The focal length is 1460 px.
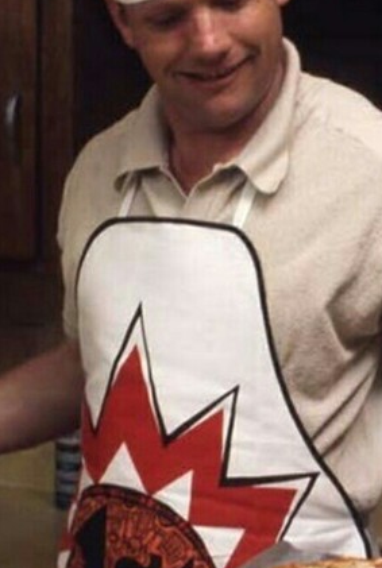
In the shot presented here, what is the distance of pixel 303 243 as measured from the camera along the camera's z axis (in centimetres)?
152

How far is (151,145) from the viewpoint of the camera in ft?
5.40

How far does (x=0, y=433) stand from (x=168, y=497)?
14.1 inches

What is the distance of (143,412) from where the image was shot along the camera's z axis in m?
1.57

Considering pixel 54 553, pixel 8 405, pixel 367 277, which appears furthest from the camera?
pixel 54 553

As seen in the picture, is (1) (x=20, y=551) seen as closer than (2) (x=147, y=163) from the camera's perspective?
No

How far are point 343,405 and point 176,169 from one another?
33cm

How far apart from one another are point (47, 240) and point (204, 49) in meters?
0.82

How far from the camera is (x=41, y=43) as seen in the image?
87.2 inches

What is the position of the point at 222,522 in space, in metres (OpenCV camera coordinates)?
(0.03, 0.25, 1.52)

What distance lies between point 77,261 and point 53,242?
0.54 meters

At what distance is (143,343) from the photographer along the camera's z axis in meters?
1.59

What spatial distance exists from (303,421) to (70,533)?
312 millimetres

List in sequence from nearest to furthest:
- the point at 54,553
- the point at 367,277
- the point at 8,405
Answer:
1. the point at 367,277
2. the point at 8,405
3. the point at 54,553

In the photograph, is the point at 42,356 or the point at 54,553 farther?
the point at 54,553

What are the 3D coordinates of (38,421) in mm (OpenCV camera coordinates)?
(-189, 171, 1835)

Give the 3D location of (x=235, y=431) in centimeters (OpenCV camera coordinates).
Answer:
(5, 15, 152)

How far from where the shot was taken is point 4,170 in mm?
2255

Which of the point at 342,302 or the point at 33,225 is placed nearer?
the point at 342,302

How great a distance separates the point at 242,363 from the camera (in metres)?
1.52

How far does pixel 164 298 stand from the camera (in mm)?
1581

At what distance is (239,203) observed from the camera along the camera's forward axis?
5.11ft

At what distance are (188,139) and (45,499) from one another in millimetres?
1091
